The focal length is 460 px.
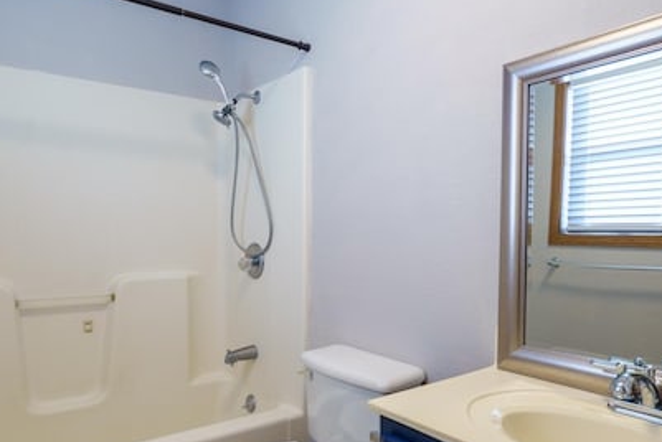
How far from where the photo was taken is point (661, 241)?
1059 mm

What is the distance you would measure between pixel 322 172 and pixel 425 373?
89cm

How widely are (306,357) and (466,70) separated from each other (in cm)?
109

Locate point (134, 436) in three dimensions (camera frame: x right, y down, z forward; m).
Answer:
(-0.95, 1.03, 2.17)

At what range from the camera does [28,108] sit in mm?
2048

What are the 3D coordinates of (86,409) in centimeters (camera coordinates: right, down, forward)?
(-113, 87, 207)

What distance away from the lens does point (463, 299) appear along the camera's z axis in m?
1.39

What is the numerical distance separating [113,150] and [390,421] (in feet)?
6.25

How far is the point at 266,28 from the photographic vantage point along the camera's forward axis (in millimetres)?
2306

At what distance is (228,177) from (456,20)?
59.5 inches

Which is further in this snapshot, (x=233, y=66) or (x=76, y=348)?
(x=233, y=66)

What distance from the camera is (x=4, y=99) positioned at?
199 centimetres

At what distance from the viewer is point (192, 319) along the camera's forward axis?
8.15 feet

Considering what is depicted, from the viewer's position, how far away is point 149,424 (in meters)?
2.21

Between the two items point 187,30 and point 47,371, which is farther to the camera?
point 187,30

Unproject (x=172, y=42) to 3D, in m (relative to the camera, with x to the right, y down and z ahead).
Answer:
(-0.85, -0.95, 2.44)

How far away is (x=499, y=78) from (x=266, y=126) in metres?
1.22

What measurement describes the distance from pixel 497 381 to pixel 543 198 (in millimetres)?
491

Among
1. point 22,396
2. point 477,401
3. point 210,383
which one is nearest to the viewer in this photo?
point 477,401

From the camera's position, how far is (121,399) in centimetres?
215

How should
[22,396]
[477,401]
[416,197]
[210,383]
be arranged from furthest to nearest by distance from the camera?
[210,383]
[22,396]
[416,197]
[477,401]

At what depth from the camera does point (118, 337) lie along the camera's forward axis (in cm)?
218
